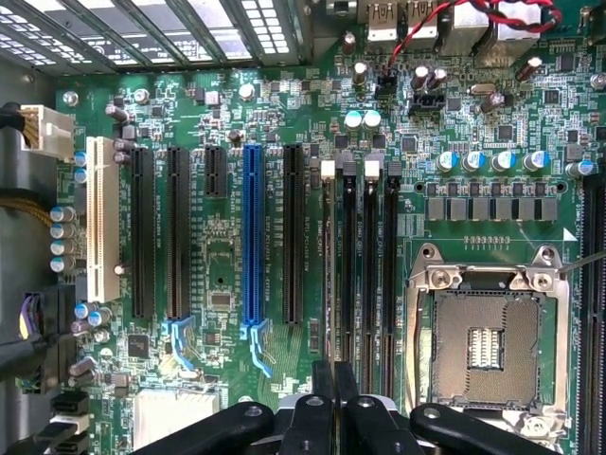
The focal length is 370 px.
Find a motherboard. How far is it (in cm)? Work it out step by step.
Position in the image: (276, 220)
Edge pixels: (61, 241), (585, 241)
Size in the image = 585 - 61 = 524 px
True size ≈ 27.0 cm
Distance from the camera = focal length × true size / size in the image = 370 × 27.0 / 524 = 19.1 cm
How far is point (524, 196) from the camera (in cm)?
18.0
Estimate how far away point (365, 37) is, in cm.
17.8
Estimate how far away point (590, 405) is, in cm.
17.8
